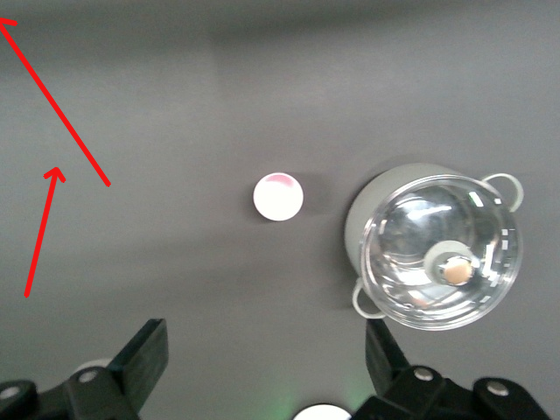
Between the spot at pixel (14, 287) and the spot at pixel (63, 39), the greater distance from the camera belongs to the spot at pixel (14, 287).
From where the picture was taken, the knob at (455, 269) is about 45.0 cm away.
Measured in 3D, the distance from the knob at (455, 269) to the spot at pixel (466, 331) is 33.1 cm.
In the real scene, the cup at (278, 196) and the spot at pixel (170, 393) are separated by 51.3 cm, point to point.
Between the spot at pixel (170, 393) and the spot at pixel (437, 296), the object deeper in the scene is the spot at pixel (170, 393).
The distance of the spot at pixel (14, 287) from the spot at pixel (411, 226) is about 77.5 cm.
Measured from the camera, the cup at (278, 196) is 54.9 cm away.
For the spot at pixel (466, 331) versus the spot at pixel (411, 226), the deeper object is the spot at pixel (466, 331).
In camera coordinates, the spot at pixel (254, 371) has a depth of 71.5 cm.
